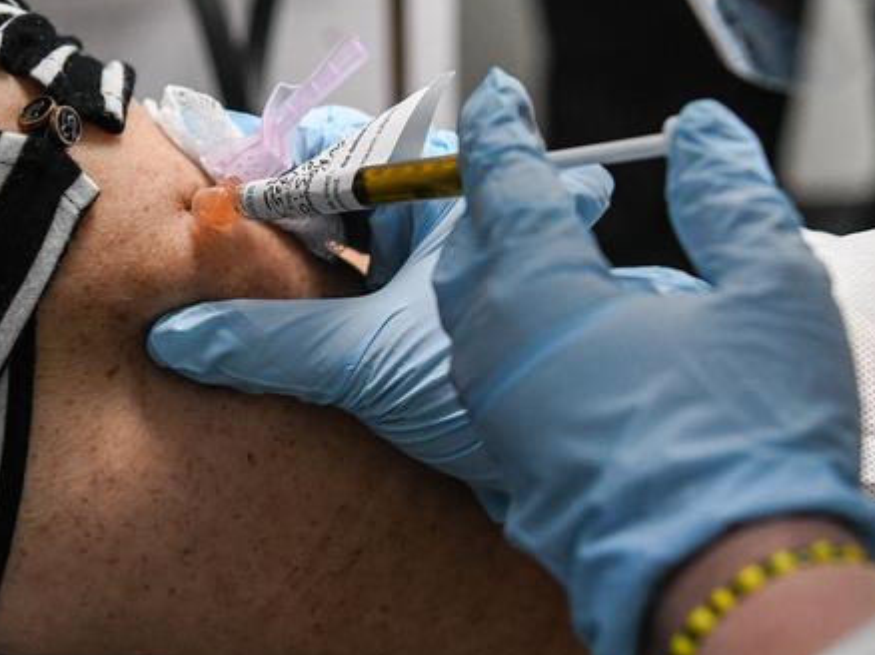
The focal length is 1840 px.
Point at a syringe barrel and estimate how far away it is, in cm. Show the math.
Location: (410, 180)
Edges: (354, 188), (462, 174)
Span in the image = √((462 - 354)² + (188 - 174)²) = 109 px
Physical span ≈ 2.7 cm
Distance = focal length × physical span / span in the image = 1840 × 2.7 / 109 = 45.6 cm
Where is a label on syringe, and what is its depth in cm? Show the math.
Location: (346, 162)
Edges: (252, 218), (452, 82)
Span in the image = √((452 - 252)² + (218 - 82)²) = 242 px
Physical span ≈ 6.3 cm
Distance = focal length × physical span / span in the image = 1840 × 6.3 / 242 = 47.9 cm
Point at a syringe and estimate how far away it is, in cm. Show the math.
Location: (408, 182)
Edges: (192, 210), (668, 142)
Span in the image = √((668 - 192)² + (210 - 142)²) = 481 px
Physical span ≈ 11.9 cm
Distance = focal length × physical span / span in the image = 1840 × 11.9 / 481 = 45.5 cm
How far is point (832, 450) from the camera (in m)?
0.40
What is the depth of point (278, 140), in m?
0.53
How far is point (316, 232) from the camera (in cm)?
54.0
